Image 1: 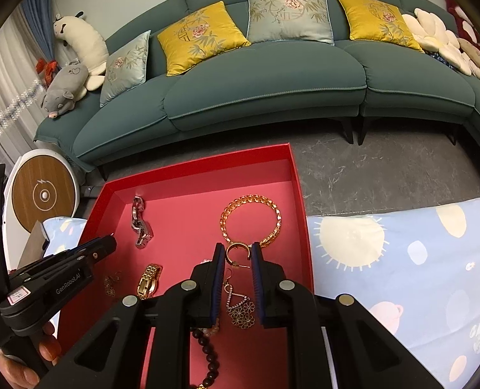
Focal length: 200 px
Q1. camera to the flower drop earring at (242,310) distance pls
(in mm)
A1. Roughly 132 millimeters

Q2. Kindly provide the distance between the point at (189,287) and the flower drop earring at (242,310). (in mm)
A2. Roughly 81 millimeters

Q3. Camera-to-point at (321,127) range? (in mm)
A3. Roughly 826 millimeters

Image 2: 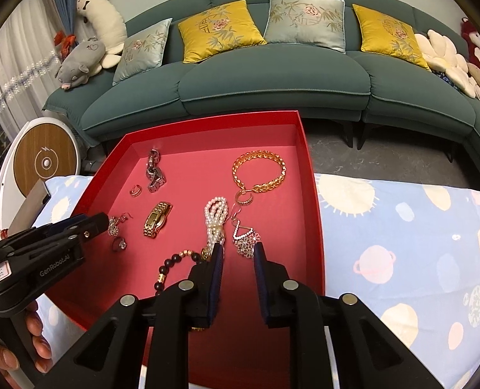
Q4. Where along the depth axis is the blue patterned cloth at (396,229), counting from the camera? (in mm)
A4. Roughly 136 millimeters

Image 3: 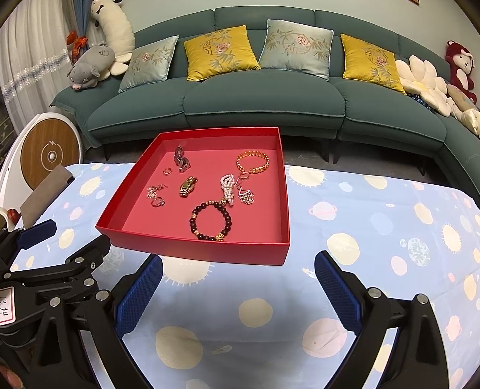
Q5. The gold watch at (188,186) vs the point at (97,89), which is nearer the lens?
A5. The gold watch at (188,186)

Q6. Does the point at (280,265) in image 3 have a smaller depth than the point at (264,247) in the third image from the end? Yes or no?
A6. No

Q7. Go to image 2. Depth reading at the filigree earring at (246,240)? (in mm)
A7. Roughly 158 millimeters

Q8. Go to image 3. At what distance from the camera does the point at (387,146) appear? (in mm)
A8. Roughly 722 millimeters

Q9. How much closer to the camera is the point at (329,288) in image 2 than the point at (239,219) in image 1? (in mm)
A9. 64 millimeters

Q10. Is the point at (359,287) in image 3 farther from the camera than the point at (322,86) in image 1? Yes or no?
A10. No

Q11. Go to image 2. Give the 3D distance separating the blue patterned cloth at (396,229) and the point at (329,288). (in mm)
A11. Roughly 87 millimeters

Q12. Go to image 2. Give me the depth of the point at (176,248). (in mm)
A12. Roughly 167 millimeters

